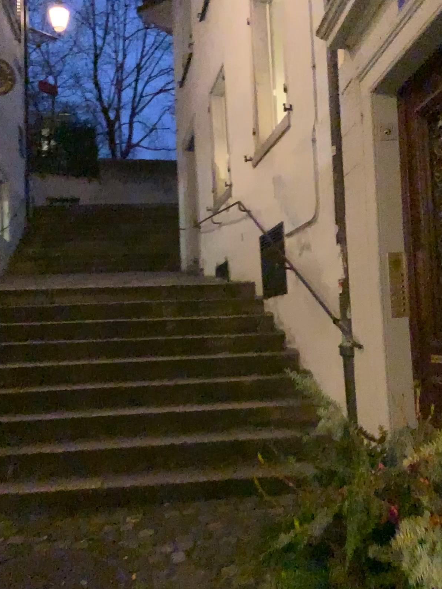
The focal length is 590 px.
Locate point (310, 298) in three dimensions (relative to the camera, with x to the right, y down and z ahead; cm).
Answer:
(64, 3, 427)

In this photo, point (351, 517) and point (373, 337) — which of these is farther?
point (373, 337)

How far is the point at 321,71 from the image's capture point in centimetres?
391

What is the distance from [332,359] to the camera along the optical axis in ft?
12.7

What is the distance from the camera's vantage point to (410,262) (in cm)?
289

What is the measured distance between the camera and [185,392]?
4.41 metres

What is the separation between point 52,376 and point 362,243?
2701 millimetres

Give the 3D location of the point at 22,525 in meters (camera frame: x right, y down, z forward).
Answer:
(-1.05, 1.22, 3.06)

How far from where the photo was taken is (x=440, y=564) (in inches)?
39.4

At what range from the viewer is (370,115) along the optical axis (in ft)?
10.2

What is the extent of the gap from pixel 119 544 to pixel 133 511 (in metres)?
0.38

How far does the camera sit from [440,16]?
2.38 m

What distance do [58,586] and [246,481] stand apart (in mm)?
1332

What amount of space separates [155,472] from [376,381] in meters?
1.48

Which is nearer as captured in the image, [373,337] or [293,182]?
[373,337]

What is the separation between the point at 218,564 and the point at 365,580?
1537 millimetres

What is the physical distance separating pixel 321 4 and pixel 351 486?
3.45 meters

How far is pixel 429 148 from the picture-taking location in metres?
2.77

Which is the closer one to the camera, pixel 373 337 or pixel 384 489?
pixel 384 489

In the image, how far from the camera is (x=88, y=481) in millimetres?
3498

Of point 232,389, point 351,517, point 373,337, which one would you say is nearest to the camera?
point 351,517

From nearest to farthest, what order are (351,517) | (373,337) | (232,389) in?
(351,517), (373,337), (232,389)

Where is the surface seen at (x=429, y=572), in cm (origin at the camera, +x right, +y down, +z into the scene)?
(35, 47, 100)
